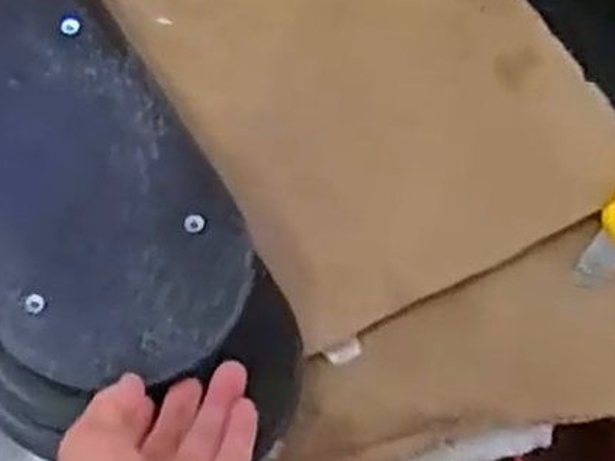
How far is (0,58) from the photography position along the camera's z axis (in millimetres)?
606

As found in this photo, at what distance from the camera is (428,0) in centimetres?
72.0

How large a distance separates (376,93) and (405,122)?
0.029m

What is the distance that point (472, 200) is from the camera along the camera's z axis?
2.141ft

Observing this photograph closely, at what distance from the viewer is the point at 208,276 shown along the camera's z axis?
561mm

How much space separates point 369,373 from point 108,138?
0.202 metres

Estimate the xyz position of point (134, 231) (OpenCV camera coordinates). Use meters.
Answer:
(-0.097, 0.000, 0.569)

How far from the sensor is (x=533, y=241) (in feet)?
2.121

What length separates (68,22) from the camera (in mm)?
616

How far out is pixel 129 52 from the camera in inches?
24.40

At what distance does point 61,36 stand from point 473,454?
0.348 metres

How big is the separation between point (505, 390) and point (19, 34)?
14.04 inches

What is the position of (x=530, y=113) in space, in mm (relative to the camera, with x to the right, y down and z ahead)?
(134, -73, 677)

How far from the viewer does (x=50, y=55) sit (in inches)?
23.99

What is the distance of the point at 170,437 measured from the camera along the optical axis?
0.524 meters

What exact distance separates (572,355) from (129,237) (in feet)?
0.875

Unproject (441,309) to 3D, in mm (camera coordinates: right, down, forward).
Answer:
(74, 45, 626)
